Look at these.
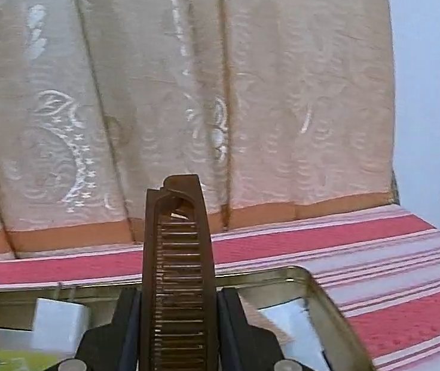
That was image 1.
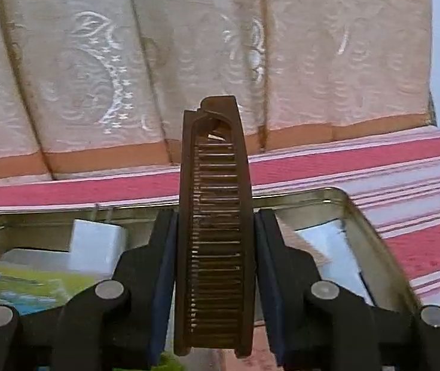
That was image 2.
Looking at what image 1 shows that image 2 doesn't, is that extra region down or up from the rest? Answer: up
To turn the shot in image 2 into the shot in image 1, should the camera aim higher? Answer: yes
